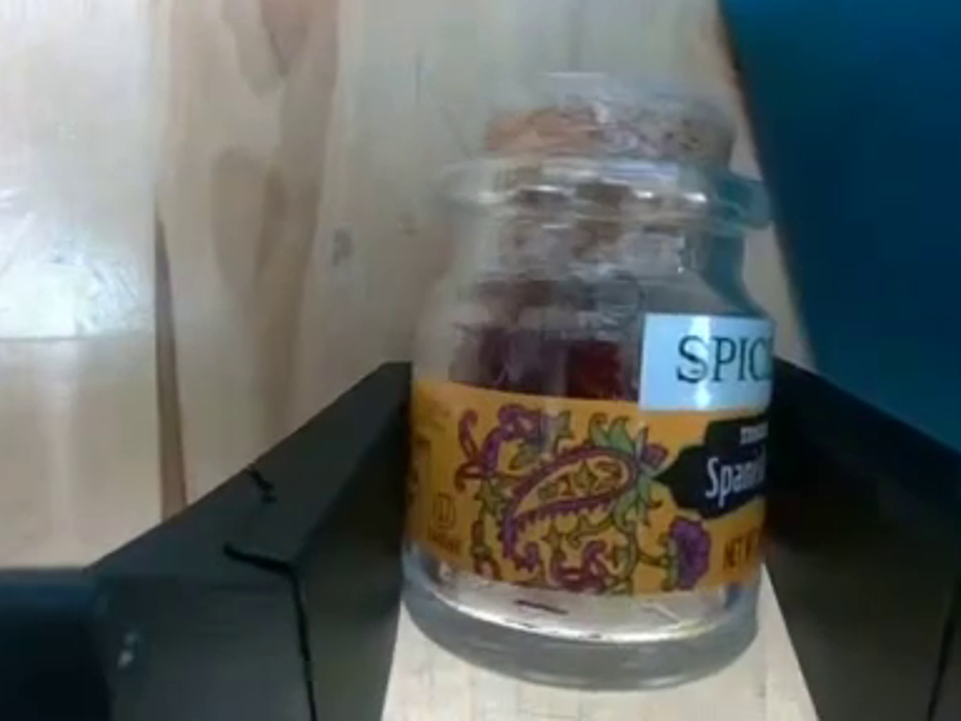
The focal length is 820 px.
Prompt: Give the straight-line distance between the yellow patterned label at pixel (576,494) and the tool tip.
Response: 1.3 inches

